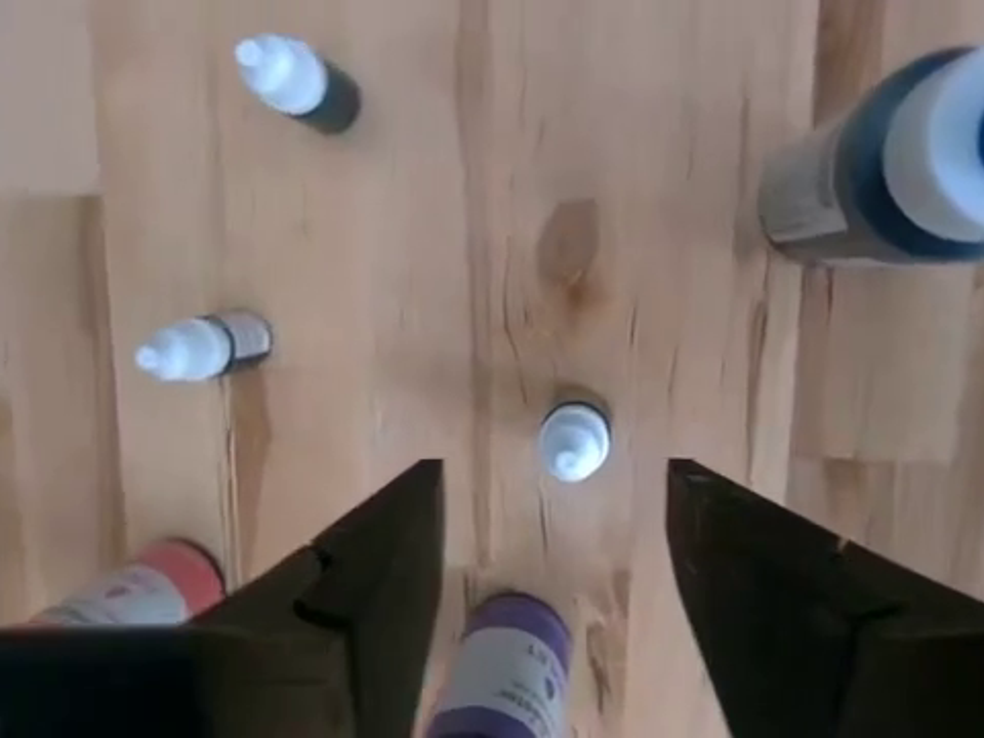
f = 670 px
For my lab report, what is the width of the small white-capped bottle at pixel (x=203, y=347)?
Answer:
1.7 cm
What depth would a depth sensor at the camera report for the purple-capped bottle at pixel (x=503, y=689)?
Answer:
16.4 cm
